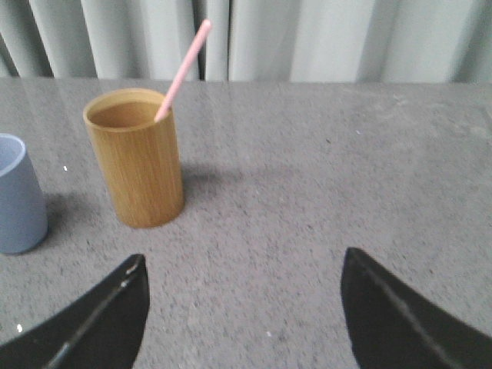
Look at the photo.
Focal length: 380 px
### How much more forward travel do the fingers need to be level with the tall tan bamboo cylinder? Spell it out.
Twenty-four centimetres

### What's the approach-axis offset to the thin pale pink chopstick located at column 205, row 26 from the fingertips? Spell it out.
Twenty-four centimetres

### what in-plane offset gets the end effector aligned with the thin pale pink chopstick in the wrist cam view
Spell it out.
Left by four centimetres, up by eight centimetres

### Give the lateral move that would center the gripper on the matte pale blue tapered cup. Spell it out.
Left by twenty-one centimetres

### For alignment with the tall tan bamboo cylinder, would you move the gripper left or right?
Left

